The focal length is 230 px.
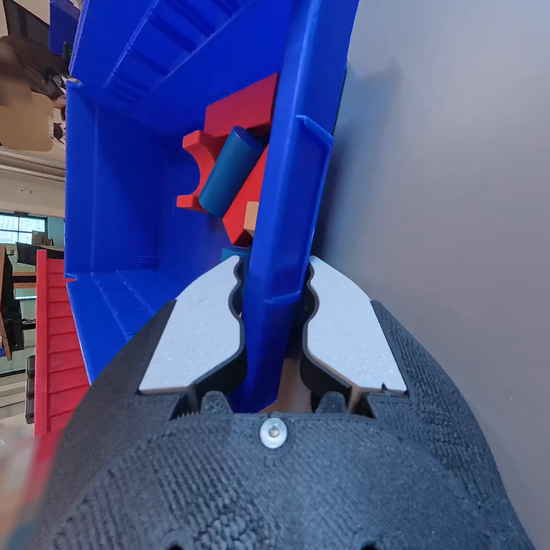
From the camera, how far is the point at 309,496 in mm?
41

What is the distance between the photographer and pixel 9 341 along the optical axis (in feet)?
8.09

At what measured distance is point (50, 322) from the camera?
15.54 inches

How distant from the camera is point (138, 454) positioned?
4.6 cm

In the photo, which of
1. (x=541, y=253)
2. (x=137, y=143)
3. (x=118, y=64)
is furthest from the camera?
(x=137, y=143)

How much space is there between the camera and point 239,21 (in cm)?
12.6

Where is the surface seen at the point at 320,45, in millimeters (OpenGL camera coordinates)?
(17, 88, -89)

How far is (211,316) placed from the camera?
8.5cm

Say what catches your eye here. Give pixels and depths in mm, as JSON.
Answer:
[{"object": "red arch block", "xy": [206, 163], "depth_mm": 194}, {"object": "red flat block", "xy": [240, 113], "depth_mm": 161}, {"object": "grey counter", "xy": [446, 207], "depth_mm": 98}, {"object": "red angled block", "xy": [237, 219], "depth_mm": 173}, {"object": "red slatted bin", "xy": [56, 342], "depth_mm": 385}, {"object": "dark blue cylinder block", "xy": [229, 172], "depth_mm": 162}]

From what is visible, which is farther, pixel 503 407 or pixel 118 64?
pixel 118 64

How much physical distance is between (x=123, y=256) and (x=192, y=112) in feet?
0.65

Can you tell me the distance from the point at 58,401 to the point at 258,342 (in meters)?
0.43

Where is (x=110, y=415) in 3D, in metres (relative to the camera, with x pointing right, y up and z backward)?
(-0.040, -0.034, -0.056)

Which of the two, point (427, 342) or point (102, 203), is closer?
point (427, 342)

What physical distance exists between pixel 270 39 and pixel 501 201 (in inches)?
5.66

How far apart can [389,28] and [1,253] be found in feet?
11.33

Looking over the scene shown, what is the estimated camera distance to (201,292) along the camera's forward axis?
0.10 metres

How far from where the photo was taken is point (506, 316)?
0.09 metres
